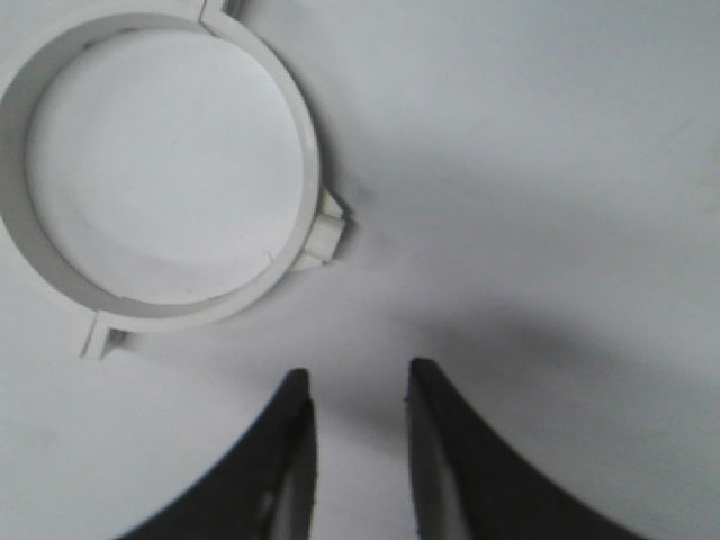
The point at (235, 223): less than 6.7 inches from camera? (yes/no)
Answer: no
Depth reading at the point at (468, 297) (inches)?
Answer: It's about 8.6 inches away.
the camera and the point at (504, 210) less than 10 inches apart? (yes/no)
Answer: yes
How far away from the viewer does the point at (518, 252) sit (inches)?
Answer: That's 8.5 inches.
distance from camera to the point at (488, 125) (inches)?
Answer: It's 8.2 inches away.
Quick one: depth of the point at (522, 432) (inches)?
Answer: The camera is 9.0 inches from the point at (522, 432).
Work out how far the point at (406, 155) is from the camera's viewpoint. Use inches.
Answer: Maybe 8.3 inches.
